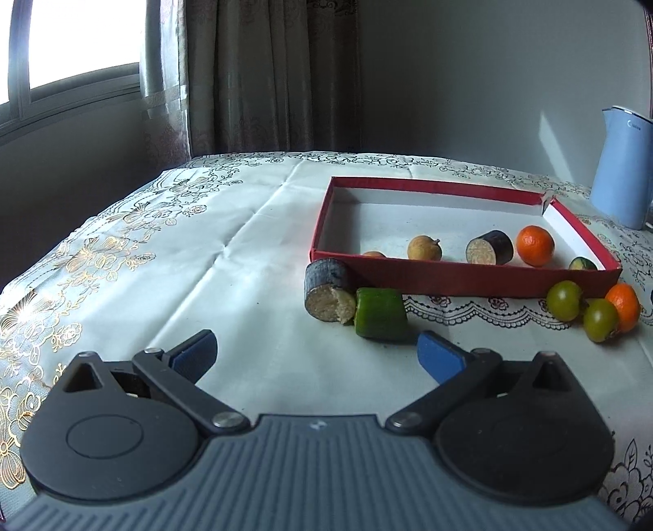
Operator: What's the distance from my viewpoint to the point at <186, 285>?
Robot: 24.6 cm.
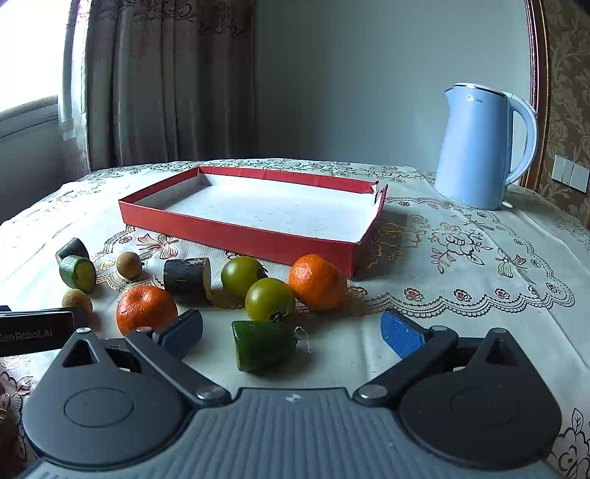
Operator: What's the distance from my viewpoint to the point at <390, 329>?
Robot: 11.4 cm.
